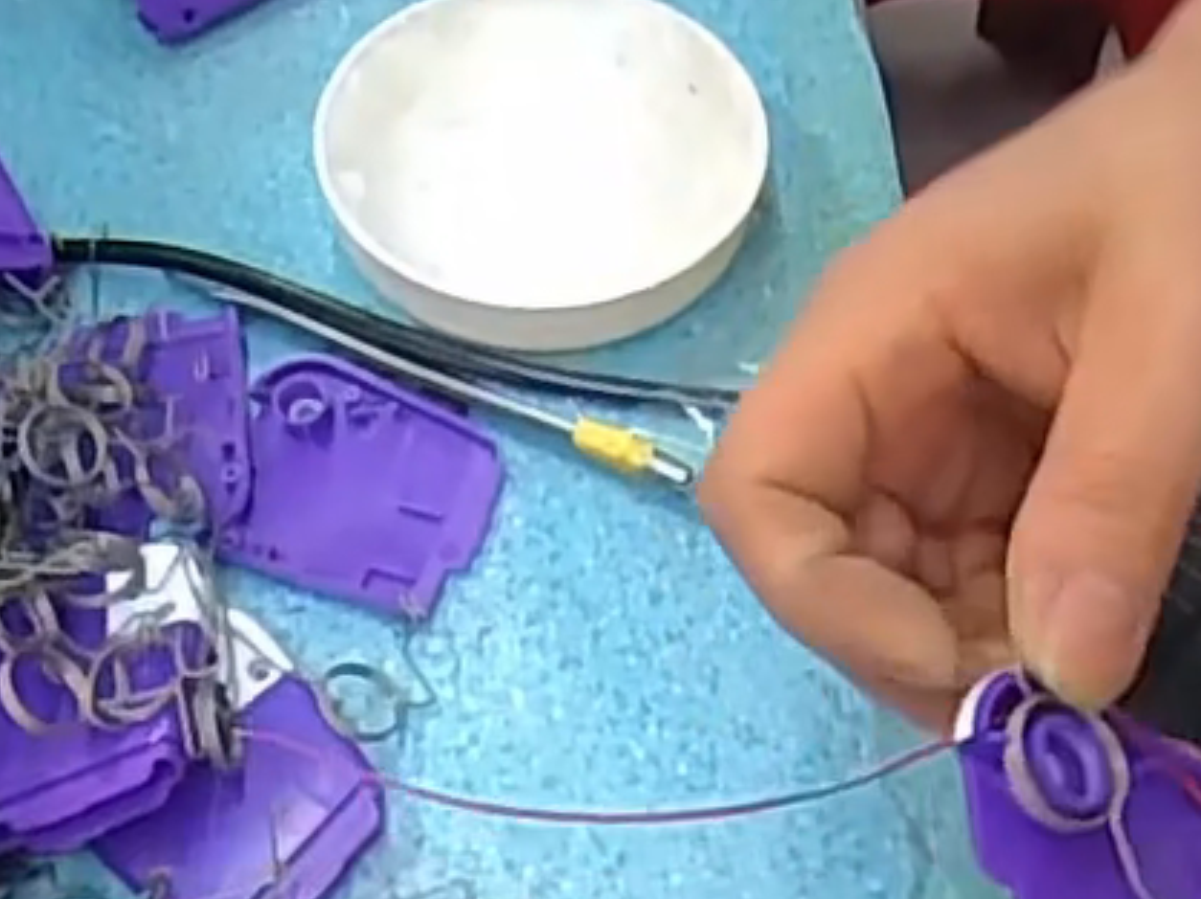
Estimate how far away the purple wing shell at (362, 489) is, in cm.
36.1
